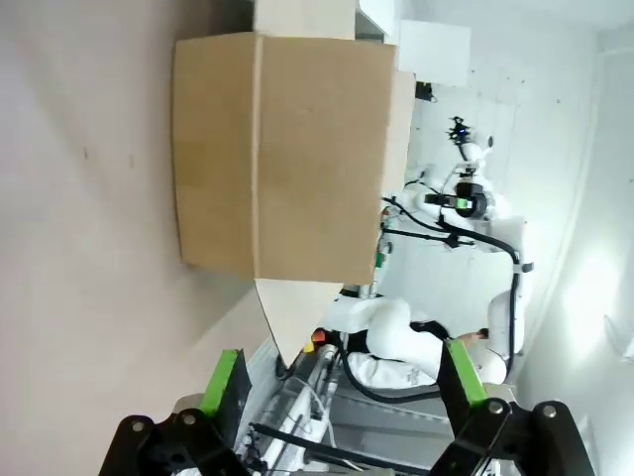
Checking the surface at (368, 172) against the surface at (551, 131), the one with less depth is the surface at (368, 172).
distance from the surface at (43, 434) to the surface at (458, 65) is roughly 2.34 metres
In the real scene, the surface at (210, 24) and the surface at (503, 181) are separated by 3.25 metres, point to point.
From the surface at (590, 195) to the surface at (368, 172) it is 3.28 metres.
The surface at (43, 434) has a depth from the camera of 0.23 metres.
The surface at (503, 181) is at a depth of 3.00 metres.
